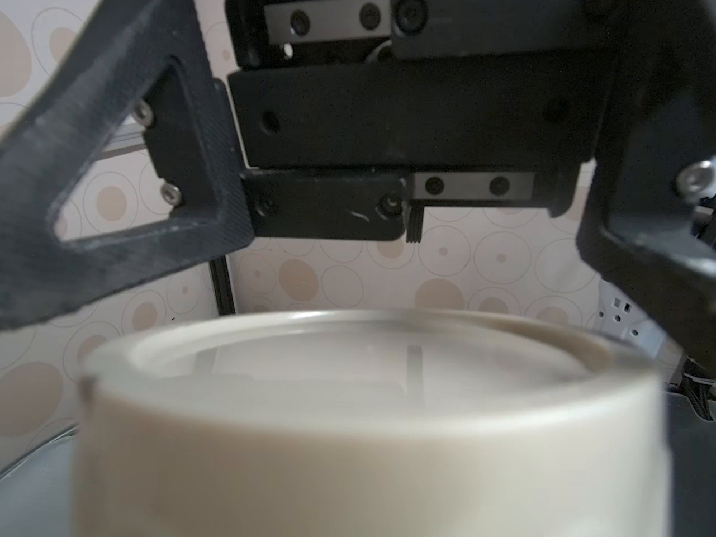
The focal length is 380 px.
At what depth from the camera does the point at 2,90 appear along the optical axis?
0.514m

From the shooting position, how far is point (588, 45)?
8.4 centimetres

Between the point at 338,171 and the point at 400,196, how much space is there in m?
0.021

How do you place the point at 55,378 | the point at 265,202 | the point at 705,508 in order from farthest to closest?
1. the point at 55,378
2. the point at 705,508
3. the point at 265,202

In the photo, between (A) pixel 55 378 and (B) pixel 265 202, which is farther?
(A) pixel 55 378

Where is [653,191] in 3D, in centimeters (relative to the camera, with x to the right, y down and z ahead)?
(6.4, -1.6, 8.0)

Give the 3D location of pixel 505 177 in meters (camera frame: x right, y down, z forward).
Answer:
(0.043, -0.025, 0.108)

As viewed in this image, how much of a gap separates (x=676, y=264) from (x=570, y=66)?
0.177 feet

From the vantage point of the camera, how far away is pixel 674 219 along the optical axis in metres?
0.081

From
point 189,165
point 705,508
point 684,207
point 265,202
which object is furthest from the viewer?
point 705,508

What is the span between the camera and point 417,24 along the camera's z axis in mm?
89

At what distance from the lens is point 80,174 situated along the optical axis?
0.064 metres

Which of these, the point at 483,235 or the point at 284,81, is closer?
the point at 284,81

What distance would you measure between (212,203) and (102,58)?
0.041 m

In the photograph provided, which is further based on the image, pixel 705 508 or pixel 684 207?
pixel 705 508

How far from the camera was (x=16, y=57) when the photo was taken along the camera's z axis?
52.5 centimetres

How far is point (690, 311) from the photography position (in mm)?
57

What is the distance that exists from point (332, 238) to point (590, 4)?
0.278 ft

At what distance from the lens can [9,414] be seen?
57.1 cm

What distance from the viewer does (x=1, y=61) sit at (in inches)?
20.04

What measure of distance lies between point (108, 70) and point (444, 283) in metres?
0.742

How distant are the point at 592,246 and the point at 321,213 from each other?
75mm

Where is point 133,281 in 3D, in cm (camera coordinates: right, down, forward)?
(-4.5, 0.2, 7.6)
